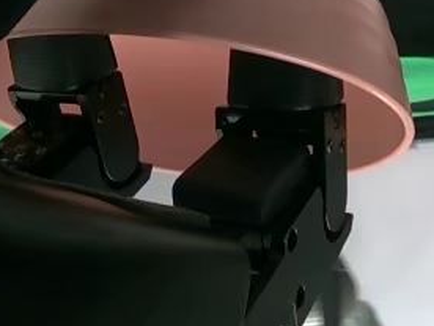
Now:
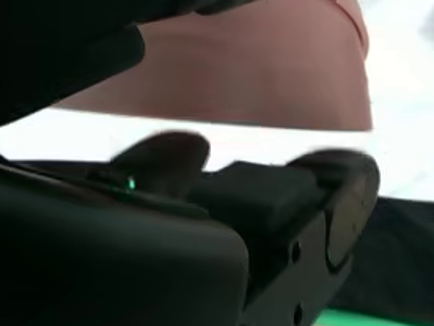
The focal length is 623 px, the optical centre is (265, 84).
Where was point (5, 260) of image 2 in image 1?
on the gripper
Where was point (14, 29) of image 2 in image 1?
on the gripper
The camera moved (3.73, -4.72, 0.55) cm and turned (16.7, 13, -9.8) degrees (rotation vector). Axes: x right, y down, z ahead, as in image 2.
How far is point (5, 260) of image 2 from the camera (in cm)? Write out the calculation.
Same point in image 1: it moves with the camera, so can't triangulate
Depth ~ 6.4 cm
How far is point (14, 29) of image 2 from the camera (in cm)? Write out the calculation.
Same point in image 1: it moves with the camera, so can't triangulate
Depth ~ 7.9 cm
